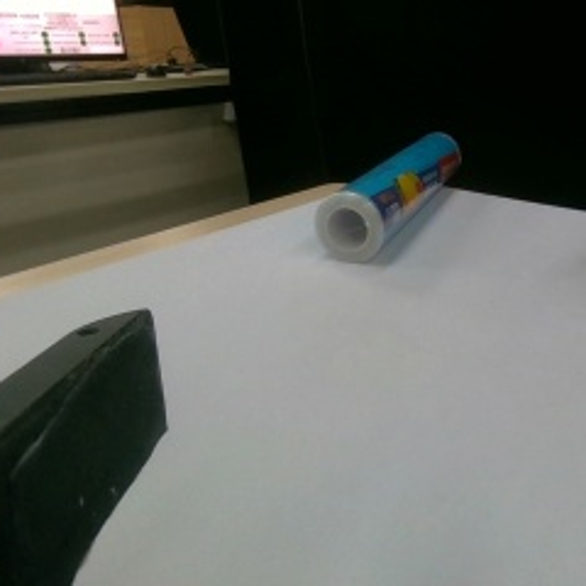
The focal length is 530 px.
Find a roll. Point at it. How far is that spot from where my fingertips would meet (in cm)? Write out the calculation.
Where the fingertips would meet: pixel (411, 328), depth: about 11.4 cm
Roll: pixel (365, 213), depth: about 41.4 cm
Forward = object depth - fingertip depth = 41.4 - 11.4 = 30.0 cm
Right of the fingertips: about -1.1 cm
Down from the fingertips: about -7.0 cm
Distance = sqrt(forward^2 + right^2 + down^2) = sqrt(30.0^2 + (-1.1)^2 + (-7.0)^2) = 30.8 cm
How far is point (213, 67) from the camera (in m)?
1.860
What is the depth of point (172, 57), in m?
1.858
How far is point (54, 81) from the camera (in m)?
1.444
